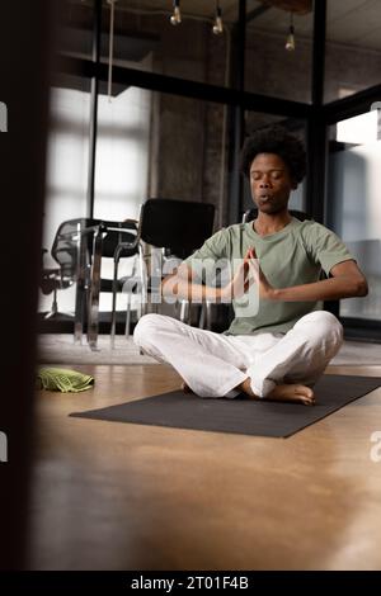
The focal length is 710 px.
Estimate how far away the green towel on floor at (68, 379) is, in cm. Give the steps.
Endpoints: (36, 377), (93, 385)
Physical size: about 19.4 cm
Size in the image = sqrt((93 - 36)^2 + (385 - 377)^2) = 58 px
Depth = focal length * physical size / size in the image = 710 * 19.4 / 58 = 237.5 cm
